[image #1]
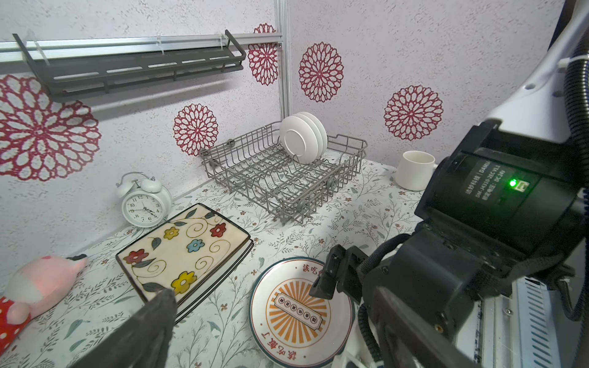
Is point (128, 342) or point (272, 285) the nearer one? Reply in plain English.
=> Between point (128, 342) and point (272, 285), the lens is nearest to point (128, 342).
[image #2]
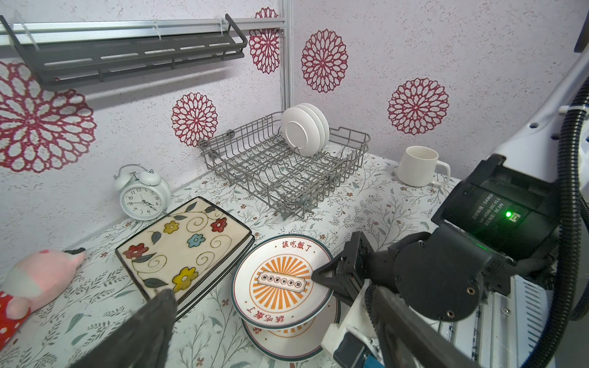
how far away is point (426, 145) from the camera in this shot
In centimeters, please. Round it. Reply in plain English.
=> Point (426, 145) appears at a camera distance of 71 centimetres.
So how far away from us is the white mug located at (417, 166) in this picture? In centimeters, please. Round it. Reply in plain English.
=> The white mug located at (417, 166) appears at a camera distance of 59 centimetres.
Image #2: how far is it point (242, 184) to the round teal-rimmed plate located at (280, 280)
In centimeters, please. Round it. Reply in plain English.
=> The round teal-rimmed plate located at (280, 280) lies at a distance from point (242, 184) of about 37 centimetres.
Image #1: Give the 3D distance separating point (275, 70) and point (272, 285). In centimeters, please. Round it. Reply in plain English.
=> Point (275, 70) and point (272, 285) sit about 85 centimetres from each other.
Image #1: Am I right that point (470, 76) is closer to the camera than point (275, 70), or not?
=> Yep.
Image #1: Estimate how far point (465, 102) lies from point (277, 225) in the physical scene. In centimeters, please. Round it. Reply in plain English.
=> The actual distance between point (277, 225) and point (465, 102) is close to 65 centimetres.
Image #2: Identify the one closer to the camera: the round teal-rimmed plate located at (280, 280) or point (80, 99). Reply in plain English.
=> From the camera's viewpoint, the closer of the round teal-rimmed plate located at (280, 280) and point (80, 99) is the round teal-rimmed plate located at (280, 280).
